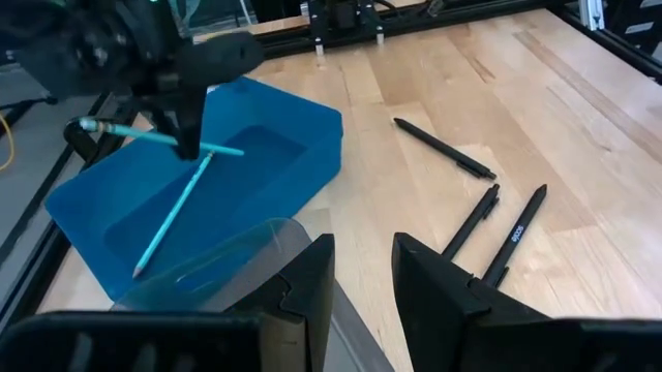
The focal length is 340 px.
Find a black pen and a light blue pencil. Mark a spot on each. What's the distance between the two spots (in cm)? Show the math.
Black pen: pixel (481, 172), depth ≈ 34.5 cm
Light blue pencil: pixel (163, 227), depth ≈ 35.2 cm
Difference in the image plane ≈ 33.7 cm
Depth difference = 35.2 - 34.5 = 0.7 cm
Straight-line distance = √(difference in the image plane² + depth difference²) = √(33.7² + 0.7²) = 33.7 cm
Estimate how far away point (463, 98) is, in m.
0.443
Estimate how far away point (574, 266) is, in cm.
27.1
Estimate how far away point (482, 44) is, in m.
0.532
